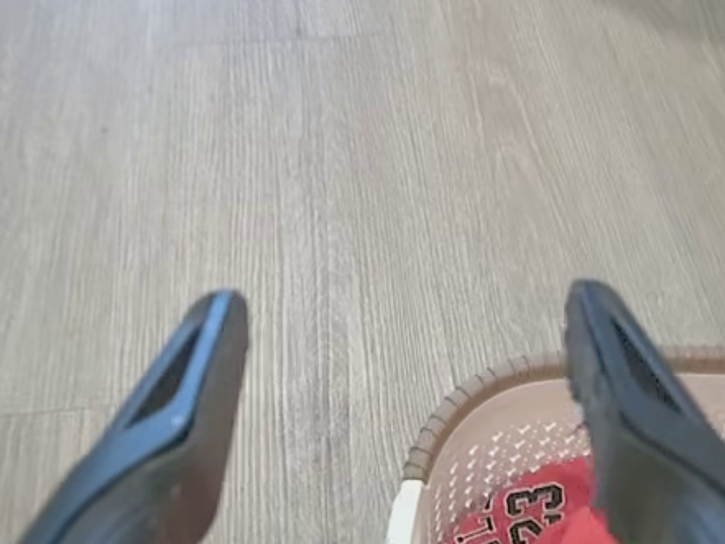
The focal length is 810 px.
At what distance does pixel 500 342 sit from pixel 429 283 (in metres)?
0.06

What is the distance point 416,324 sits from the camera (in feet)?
1.75

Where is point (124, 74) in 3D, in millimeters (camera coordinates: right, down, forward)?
(-193, -161, 656)

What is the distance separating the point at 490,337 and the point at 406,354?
5.6 centimetres

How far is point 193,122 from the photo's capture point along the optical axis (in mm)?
629

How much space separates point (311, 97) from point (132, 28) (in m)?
0.17

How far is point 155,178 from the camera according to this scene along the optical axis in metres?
0.60

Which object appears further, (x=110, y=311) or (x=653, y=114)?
(x=653, y=114)

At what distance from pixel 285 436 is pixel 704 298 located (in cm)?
29.3

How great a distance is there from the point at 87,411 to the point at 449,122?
329 millimetres

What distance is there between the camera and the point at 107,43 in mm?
674

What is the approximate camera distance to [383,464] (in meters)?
0.48

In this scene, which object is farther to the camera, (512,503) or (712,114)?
(712,114)

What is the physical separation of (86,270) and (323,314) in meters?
0.17

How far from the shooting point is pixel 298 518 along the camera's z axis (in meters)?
0.47

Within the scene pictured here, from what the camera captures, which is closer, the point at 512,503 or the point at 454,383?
the point at 512,503

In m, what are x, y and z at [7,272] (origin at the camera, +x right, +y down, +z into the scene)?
(-0.240, -0.001, 0.565)

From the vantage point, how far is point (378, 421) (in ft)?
1.64

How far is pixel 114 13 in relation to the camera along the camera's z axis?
2.263 feet

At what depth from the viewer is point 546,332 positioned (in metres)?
0.53

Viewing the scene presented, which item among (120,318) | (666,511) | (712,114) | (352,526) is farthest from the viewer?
(712,114)

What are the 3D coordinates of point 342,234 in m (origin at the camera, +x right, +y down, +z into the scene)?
(-0.014, -0.028, 0.572)

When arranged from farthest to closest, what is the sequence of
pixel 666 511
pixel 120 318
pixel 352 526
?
1. pixel 120 318
2. pixel 352 526
3. pixel 666 511
